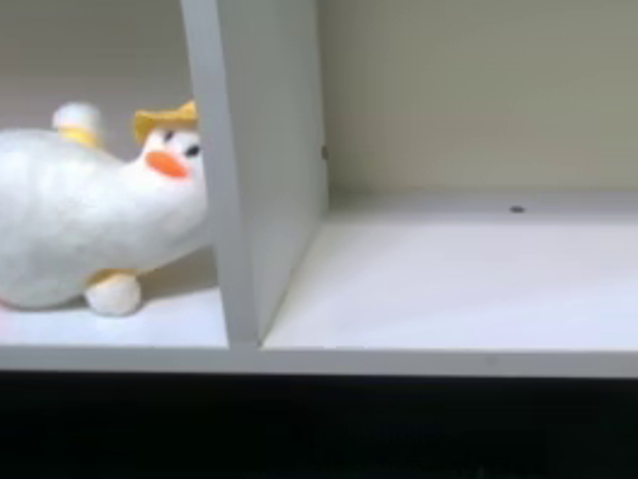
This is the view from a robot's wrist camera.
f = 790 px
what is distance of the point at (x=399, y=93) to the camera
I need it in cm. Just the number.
46.0
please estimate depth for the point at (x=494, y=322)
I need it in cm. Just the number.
32.2
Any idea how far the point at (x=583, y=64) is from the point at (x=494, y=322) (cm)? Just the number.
18.8
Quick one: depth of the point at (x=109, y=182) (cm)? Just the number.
35.4
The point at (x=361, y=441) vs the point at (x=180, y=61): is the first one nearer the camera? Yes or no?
Yes
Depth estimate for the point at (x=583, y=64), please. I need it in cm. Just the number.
43.4
